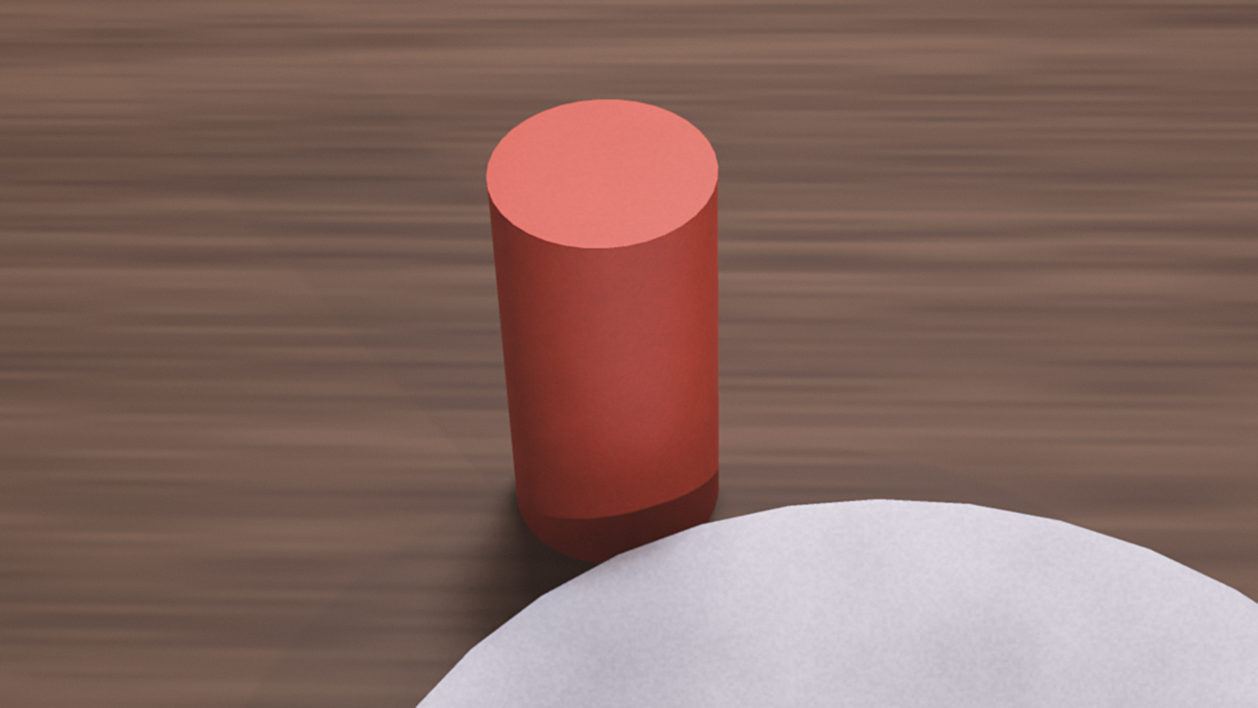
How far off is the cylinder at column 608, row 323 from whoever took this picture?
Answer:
317 mm
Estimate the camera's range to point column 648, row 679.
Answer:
322 mm
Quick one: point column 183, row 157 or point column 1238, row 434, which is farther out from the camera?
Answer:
point column 183, row 157
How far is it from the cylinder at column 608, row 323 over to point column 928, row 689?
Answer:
69 mm
